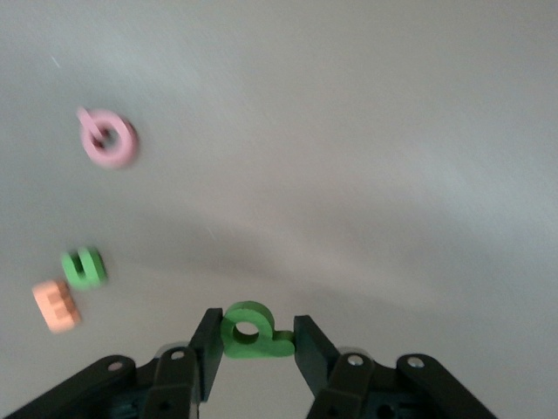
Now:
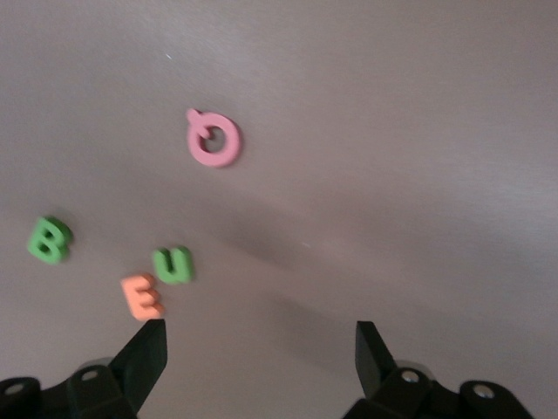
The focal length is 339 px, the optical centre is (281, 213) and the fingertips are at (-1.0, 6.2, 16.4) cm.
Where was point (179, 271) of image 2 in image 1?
[88, 274]
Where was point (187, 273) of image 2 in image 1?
[97, 276]
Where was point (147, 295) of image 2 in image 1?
[62, 302]
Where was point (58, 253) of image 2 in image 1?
out of view
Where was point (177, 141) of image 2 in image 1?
[70, 142]
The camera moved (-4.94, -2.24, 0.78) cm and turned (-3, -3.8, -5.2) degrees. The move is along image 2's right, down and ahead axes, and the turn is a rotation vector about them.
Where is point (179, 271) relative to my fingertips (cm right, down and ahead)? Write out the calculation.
In image 1: (88, 274)
Lens distortion: small
Without the rotation = (88, 274) rotated by (3, 3.8, 5.2) degrees = (114, 238)
Shift in x = 114 - 179 = -65 px
Pixels from centre = 114 - 281 = -167 px
Depth = (focal length × move right - pixels from centre × move ahead) / shift = (339 × (-4.94) - (-167) × 0.78) / (-65) = (-1674.66 - (-130.26)) / (-65) = -1544.4 / (-65) = 23.8 cm
Right of the camera = (x - centre x) × depth / focal length = (179 - 281) × 23.8 / 339 = -7.2 cm
Down from the camera = (y - centre y) × depth / focal length = (271 - 213) × 23.8 / 339 = 4.1 cm
Offset = (right, down, depth) - fingertips = (-7.2, 4.1, 23.8) - (-1.0, 6.2, 16.4) = (-6.2, -2.1, 7.4) cm
Would the fingertips close on that exact spot? no
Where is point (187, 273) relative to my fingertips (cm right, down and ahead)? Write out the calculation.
In image 1: (97, 276)
Lens distortion: small
Without the rotation = (97, 276) rotated by (3, 3.8, 5.2) degrees = (122, 241)
Shift in x = 122 - 187 = -65 px
Pixels from centre = 122 - 281 = -159 px
Depth = (focal length × move right - pixels from centre × move ahead) / shift = (339 × (-4.94) - (-159) × 0.78) / (-65) = (-1674.66 - (-124.02)) / (-65) = -1550.64 / (-65) = 23.9 cm
Right of the camera = (x - centre x) × depth / focal length = (187 - 281) × 23.9 / 339 = -6.6 cm
Down from the camera = (y - centre y) × depth / focal length = (273 - 213) × 23.9 / 339 = 4.2 cm
Offset = (right, down, depth) - fingertips = (-6.6, 4.2, 23.9) - (-1.0, 6.2, 16.4) = (-5.6, -2.0, 7.5) cm
Would the fingertips close on that exact spot? no
